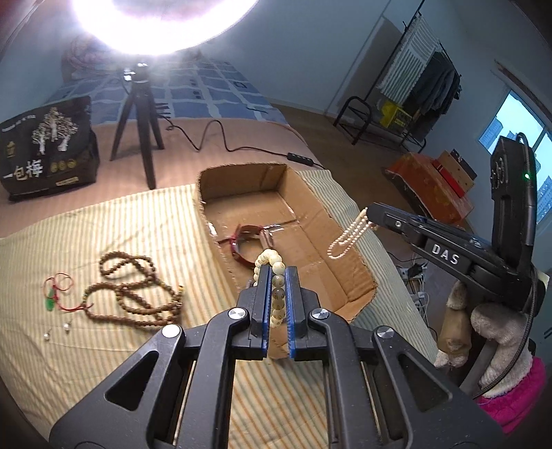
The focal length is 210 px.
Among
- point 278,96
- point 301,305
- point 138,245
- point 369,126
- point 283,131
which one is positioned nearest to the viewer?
point 301,305

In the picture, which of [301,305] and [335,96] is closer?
[301,305]

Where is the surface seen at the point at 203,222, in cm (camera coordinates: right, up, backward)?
(-8.7, -0.6, -24.5)

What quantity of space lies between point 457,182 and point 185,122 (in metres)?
1.909

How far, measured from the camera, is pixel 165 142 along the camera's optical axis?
390 mm

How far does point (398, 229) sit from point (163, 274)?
0.260m

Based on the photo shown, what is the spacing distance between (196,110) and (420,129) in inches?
94.48

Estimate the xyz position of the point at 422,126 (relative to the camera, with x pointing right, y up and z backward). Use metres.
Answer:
(1.651, 1.042, -1.830)

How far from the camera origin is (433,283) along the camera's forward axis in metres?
0.945

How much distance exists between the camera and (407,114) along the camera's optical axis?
1723mm

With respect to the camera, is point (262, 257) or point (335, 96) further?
point (335, 96)

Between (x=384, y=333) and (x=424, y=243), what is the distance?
82 mm

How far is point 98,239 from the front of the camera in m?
0.214

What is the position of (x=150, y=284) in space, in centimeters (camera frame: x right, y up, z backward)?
(-15.2, -8.0, -21.7)

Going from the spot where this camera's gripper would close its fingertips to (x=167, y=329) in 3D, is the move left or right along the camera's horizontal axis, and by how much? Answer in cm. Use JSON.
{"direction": "left", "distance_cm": 4.1}

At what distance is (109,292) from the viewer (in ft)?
0.604

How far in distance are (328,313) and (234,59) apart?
5.561 ft

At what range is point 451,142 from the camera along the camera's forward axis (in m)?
1.927

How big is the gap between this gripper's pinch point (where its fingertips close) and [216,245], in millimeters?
109

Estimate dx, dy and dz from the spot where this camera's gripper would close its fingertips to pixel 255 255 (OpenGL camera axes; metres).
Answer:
(-0.029, -0.017, -0.164)

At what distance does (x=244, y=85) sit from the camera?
2.828ft

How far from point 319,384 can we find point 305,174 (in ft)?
1.341

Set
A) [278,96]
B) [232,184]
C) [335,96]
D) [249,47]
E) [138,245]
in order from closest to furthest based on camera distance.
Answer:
[138,245] → [232,184] → [249,47] → [278,96] → [335,96]

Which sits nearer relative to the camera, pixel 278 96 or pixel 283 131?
pixel 283 131

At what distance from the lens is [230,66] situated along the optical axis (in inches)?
42.43

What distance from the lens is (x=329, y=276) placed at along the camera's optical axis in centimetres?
31.2

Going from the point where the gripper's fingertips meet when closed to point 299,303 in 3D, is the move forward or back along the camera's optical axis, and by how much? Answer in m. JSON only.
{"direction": "back", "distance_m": 0.045}
